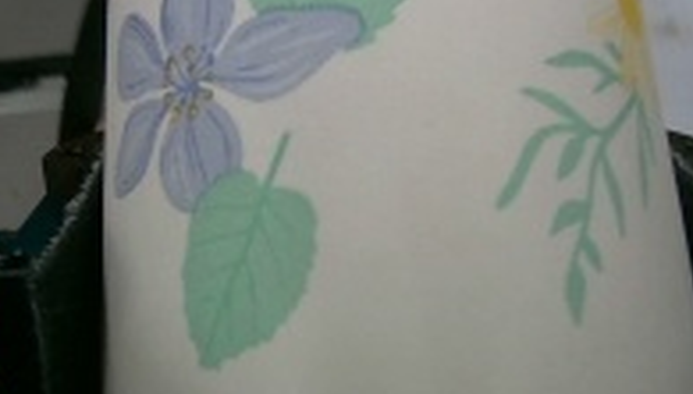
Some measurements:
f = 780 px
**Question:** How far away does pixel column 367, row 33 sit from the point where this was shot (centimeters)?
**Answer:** Looks like 7.4 cm.

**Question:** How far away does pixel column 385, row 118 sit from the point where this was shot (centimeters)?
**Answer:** Looks like 7.3 cm.

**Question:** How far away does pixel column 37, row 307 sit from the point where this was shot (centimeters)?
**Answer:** Looks like 7.4 cm.

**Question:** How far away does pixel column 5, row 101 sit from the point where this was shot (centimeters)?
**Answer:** Looks like 178.9 cm.

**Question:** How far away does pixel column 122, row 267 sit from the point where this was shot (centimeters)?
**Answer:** Looks like 8.1 cm.

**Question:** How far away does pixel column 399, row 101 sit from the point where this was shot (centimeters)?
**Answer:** Looks like 7.3 cm.

